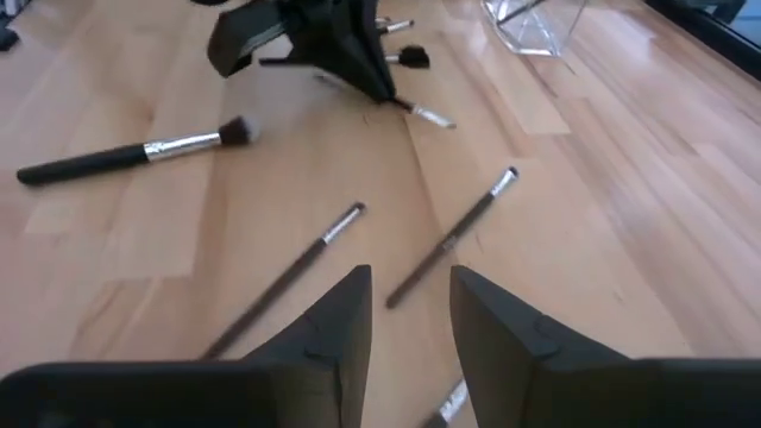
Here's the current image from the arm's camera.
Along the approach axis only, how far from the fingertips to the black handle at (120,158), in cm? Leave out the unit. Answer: 13.9
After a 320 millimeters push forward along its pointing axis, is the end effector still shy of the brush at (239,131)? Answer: no
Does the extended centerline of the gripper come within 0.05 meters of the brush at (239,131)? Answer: no
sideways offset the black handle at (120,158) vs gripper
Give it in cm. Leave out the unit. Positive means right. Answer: -17.0
